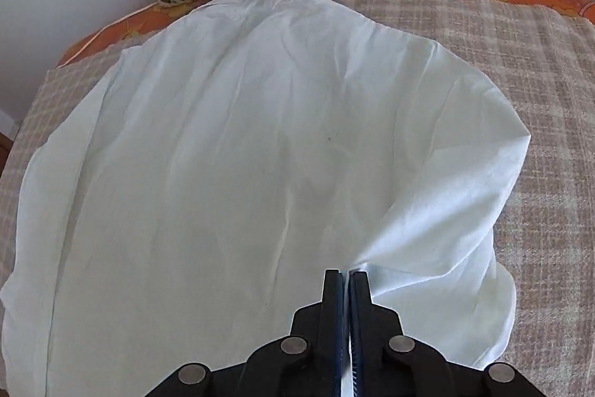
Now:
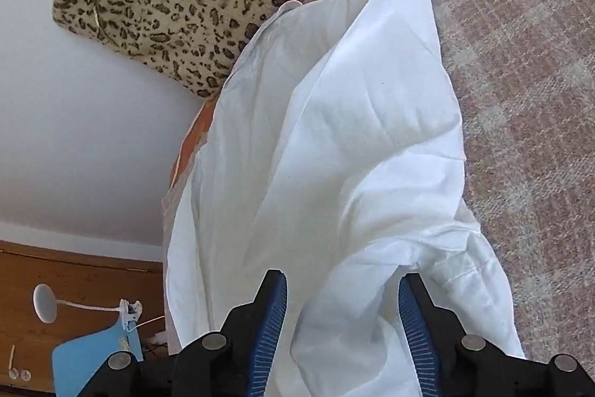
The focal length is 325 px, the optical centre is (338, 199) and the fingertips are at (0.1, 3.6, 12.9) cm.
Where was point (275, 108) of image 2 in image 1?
[258, 71]
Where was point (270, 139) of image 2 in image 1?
[235, 96]
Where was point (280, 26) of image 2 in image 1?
[299, 1]
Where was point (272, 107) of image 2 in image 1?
[255, 68]
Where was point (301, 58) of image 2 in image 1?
[306, 46]
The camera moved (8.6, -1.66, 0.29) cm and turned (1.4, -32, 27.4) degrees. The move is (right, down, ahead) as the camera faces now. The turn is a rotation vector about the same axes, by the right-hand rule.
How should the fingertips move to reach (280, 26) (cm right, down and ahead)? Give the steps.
Same point in image 1: (299, 1)
Lens distortion: too large to triangulate
Depth by eye ~ 27.5 cm
Right of the camera ~ -5.6 cm
Down from the camera ~ -16.5 cm
From the fingertips = (right, down, depth) - fingertips = (-5.6, -16.5, 27.5) - (0.1, 3.6, 12.9) = (-5.7, -20.1, 14.6) cm
Would the fingertips close on that exact spot? no
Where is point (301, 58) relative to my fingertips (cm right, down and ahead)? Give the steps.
Same point in image 1: (306, 46)
Lens distortion: large, but it has little effect on this depth
With the camera's turn undone = (306, 46) rotated by (-1.4, 32, -27.4) degrees = (418, 38)
Disparity in x = 418 - 301 = 117 px
Pixels from centre = 418 - 338 = 80 px
Depth = (focal length * move right - pixels from centre * move ahead) / disparity = (325 * 8.6 - 80 * 0.29) / 117 = (2795 - 23.2) / 117 = 2771.8 / 117 = 23.7 cm
Right of the camera ~ -2.9 cm
Down from the camera ~ -11.1 cm
From the fingertips = (right, down, depth) - fingertips = (-2.9, -11.1, 23.7) - (0.1, 3.6, 12.9) = (-3.0, -14.7, 10.8) cm
Would the fingertips close on that exact spot? no
